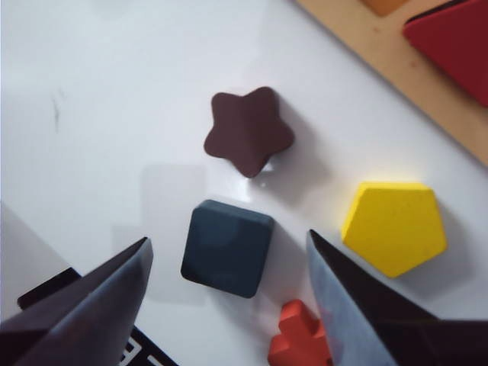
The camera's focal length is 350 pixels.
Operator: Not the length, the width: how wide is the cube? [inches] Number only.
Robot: 1.3
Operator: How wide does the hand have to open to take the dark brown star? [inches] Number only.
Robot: 1.3
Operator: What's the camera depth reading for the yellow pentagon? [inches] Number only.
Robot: 4.9
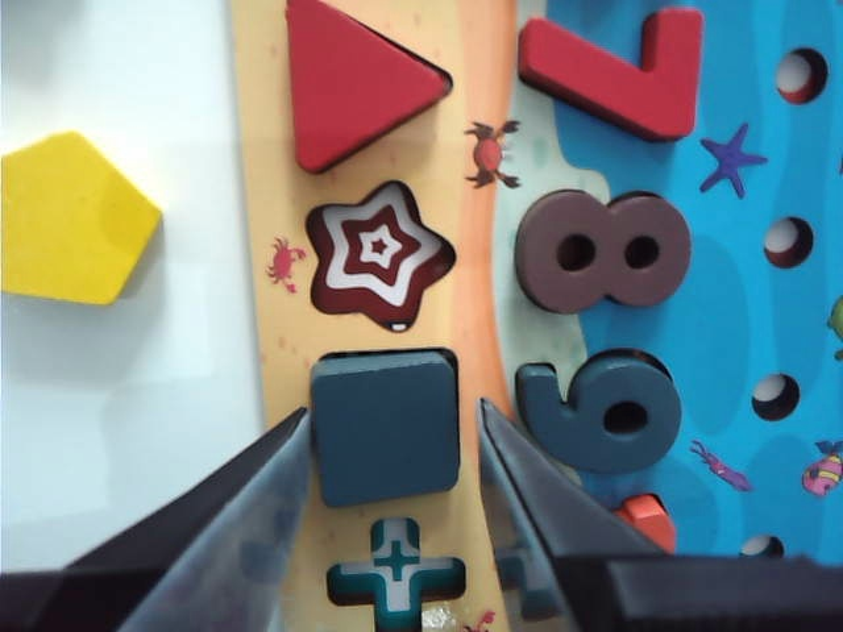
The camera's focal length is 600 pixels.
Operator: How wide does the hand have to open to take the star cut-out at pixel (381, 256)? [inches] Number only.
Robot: 1.3
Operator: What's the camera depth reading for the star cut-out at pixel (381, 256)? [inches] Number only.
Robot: 5.6
